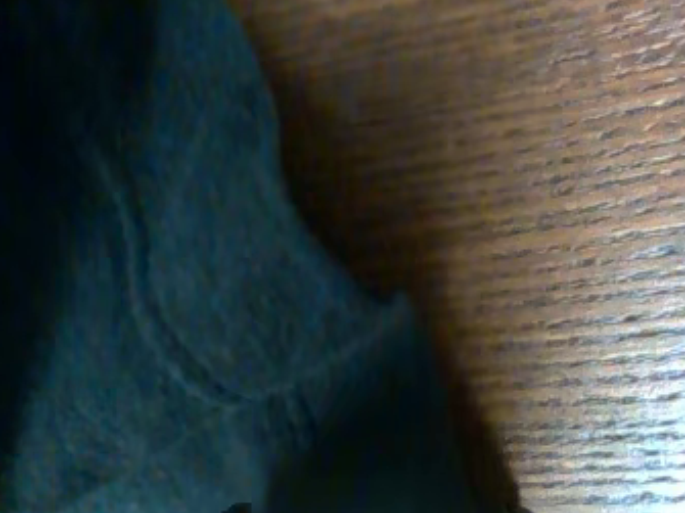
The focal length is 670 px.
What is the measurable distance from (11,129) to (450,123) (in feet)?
0.190

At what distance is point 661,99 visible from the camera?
7.8 cm

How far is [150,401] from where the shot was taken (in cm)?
9.6

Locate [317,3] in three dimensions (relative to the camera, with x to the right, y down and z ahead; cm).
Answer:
(-0.3, -3.2, 8.6)

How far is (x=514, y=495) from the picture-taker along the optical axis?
93 millimetres

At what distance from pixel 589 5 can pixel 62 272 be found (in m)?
0.078

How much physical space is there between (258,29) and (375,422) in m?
0.055

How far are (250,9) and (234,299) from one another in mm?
38

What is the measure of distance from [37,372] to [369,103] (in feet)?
0.202

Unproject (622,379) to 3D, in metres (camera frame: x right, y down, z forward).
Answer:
(0.037, 0.016, 0.086)

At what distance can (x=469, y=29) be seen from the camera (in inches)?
3.23

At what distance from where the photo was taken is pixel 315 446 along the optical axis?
9.4 cm

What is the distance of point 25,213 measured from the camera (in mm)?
94

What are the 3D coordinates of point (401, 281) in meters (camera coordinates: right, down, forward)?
(0.008, 0.003, 0.090)

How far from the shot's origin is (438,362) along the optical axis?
0.091 metres

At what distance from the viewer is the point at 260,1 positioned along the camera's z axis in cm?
8.7

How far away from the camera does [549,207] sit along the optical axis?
0.084 meters

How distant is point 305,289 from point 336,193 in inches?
0.53
